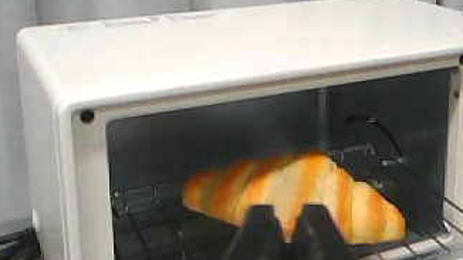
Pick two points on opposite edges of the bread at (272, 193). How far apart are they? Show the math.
Actual size ≈ 14.5 cm
Opposite edges: (183, 190), (385, 199)
Apparent size = √((385 − 183)² + (199 − 190)²) = 202 px
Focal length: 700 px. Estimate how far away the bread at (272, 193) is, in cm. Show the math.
Depth = focal length × actual size ÷ apparent size = 700 × 14.5 ÷ 202 = 50.2 cm
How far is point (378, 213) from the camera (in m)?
0.47
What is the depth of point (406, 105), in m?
0.59
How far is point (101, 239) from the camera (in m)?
0.40
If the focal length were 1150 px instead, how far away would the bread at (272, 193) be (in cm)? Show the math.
Depth = focal length × actual size ÷ apparent size = 1150 × 14.5 ÷ 202 = 82.5 cm
